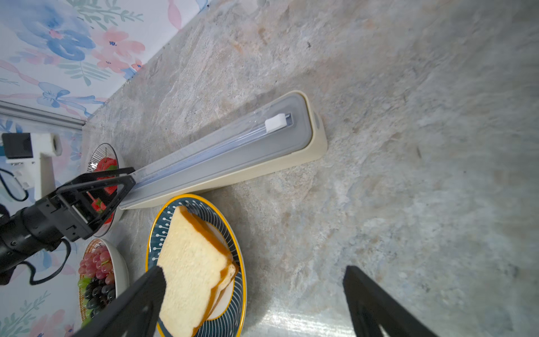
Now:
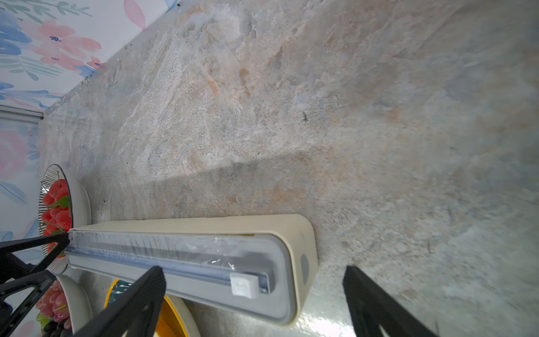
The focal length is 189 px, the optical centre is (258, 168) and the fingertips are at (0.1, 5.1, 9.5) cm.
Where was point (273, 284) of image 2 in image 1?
[295, 120]
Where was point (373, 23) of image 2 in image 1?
out of view
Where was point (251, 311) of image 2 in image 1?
[280, 150]
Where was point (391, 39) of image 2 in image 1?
out of view
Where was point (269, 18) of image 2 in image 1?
out of view
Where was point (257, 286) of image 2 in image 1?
[284, 118]
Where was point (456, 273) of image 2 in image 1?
[425, 108]
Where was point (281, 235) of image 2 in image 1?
[298, 93]
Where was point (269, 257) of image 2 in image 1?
[291, 106]
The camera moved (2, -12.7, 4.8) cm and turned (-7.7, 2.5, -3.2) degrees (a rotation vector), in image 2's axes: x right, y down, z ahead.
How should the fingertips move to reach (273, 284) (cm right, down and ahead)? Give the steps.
Match in image 1: (295, 120)
Lens distortion: small
Corrected for the turn = (295, 120) rotated by (7.7, -2.5, 3.2) degrees = (291, 94)
Parallax in y = 94 - 284 = -190 px
Pixels from centre = 94 - 168 = -74 px
Depth = (focal length * move down - pixels from centre * move ahead) / parallax = (189 * (-12.7) - (-74) * 4.8) / (-190) = (-2400.3 - (-355.2)) / (-190) = -2045.1 / (-190) = 10.8 cm
Right of the camera ≈ 0.8 cm
Down from the camera ≈ 6.2 cm
Offset = (right, down, depth) - fingertips = (0.8, 6.2, 10.8) - (0.1, 5.1, 9.5) = (0.7, 1.1, 1.3) cm
Between the fingers? maybe
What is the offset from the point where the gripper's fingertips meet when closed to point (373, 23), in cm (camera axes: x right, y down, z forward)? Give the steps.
Match in image 1: out of view, so can't triangulate
Depth ≈ 14.4 cm
Right of the camera ≈ 8.8 cm
Down from the camera ≈ -10.4 cm
Offset = (right, down, depth) - fingertips = (8.8, -10.4, 14.4) - (0.1, 5.1, 9.5) = (8.7, -15.5, 4.9) cm
Between the fingers? no
